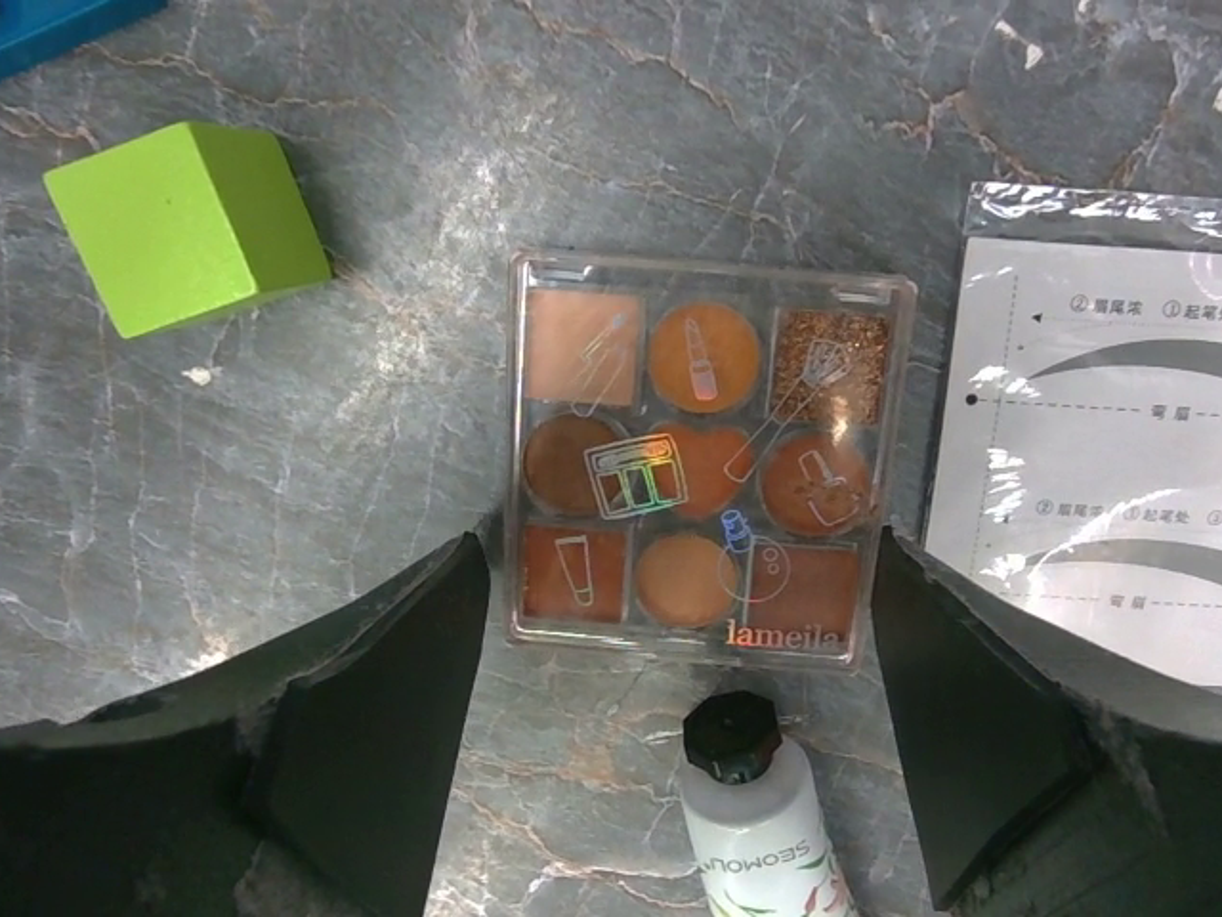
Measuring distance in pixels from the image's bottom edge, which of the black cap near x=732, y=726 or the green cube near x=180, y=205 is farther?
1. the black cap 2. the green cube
2
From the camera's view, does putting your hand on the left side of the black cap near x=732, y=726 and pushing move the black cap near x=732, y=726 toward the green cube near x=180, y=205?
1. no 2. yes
1
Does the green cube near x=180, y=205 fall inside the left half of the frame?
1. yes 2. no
1
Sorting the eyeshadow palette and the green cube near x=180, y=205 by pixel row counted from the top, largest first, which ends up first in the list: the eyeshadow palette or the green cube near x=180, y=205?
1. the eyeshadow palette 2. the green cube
1
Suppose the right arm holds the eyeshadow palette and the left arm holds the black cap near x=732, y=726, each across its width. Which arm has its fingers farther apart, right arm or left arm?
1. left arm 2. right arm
2
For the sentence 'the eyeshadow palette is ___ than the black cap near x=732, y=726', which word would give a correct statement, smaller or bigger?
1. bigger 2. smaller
1
